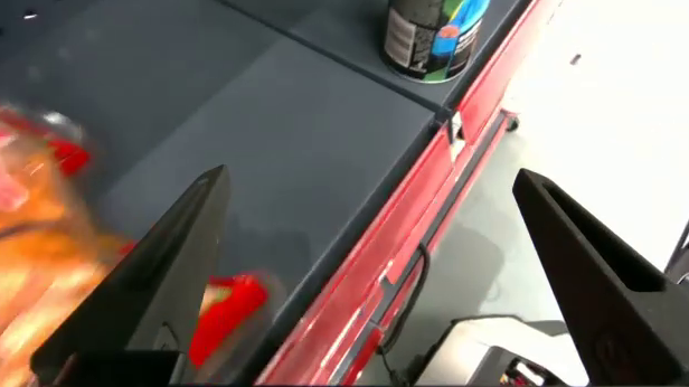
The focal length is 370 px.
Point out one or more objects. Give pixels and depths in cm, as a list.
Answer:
- red bag (36, 235): 13.7 cm

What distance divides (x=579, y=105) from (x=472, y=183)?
658 mm

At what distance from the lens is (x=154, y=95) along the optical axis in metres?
0.26

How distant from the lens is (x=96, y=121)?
0.818 ft

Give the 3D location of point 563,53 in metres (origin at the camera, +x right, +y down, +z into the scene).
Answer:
(0.962, -0.618, 1.607)

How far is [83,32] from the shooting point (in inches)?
11.48

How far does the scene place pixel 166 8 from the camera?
307mm

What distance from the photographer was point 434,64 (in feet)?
0.83

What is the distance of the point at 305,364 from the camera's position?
0.655ft

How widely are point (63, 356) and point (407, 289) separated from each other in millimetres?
1040

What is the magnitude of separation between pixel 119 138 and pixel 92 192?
0.04m

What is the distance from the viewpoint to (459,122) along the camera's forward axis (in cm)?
26.6

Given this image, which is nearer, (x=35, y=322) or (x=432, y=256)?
(x=35, y=322)

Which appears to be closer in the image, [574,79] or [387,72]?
[387,72]

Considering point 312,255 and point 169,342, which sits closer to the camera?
point 169,342

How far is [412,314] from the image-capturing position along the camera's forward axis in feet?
3.47

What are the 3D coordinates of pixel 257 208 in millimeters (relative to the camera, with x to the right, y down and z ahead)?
(-52, 9, 219)

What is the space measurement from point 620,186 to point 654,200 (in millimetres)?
110
